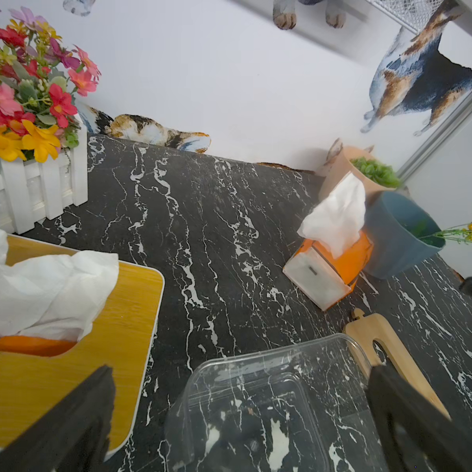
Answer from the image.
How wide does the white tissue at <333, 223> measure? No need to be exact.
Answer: About 8 cm.
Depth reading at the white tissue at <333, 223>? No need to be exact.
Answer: About 43 cm.
